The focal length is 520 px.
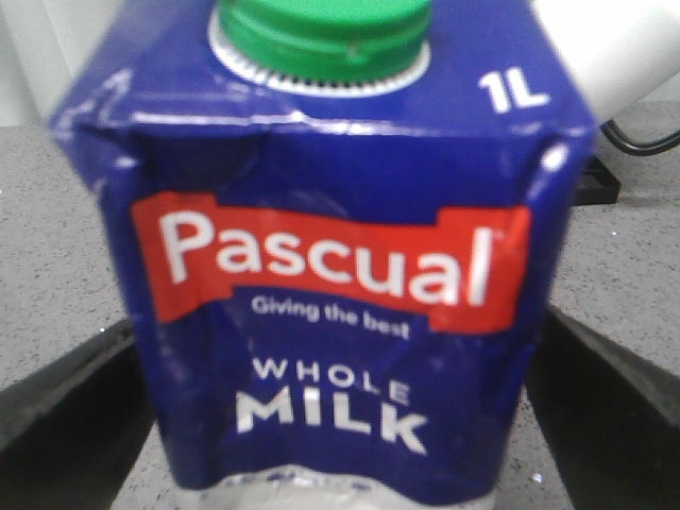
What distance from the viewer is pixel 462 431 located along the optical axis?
3.62 inches

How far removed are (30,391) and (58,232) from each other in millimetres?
348

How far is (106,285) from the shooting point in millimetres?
330

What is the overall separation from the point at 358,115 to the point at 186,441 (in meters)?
0.068

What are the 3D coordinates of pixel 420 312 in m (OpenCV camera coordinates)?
(0.012, 0.012, 0.079)

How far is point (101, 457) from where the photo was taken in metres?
0.081

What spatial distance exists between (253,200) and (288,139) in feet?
0.036

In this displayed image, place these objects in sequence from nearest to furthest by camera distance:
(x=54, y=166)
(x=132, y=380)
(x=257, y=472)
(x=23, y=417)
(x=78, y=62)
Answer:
(x=23, y=417)
(x=132, y=380)
(x=257, y=472)
(x=54, y=166)
(x=78, y=62)

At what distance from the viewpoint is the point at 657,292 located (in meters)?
0.302

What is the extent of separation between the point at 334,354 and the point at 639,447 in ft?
0.150

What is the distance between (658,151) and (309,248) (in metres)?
0.313

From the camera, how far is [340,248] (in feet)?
0.246

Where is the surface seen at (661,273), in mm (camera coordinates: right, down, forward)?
(192, 25, 315)

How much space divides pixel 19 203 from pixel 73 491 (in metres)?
0.403

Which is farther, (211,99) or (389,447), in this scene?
(389,447)

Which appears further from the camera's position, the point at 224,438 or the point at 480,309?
the point at 224,438

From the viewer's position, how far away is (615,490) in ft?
0.254

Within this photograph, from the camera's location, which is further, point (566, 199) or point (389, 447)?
point (389, 447)

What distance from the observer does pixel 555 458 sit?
0.306 feet

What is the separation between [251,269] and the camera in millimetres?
79

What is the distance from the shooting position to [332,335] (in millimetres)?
86

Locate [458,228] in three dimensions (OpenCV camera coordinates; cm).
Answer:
(1.6, 0.0, 7.1)

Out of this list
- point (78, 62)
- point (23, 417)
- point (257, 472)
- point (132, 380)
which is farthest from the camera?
point (78, 62)
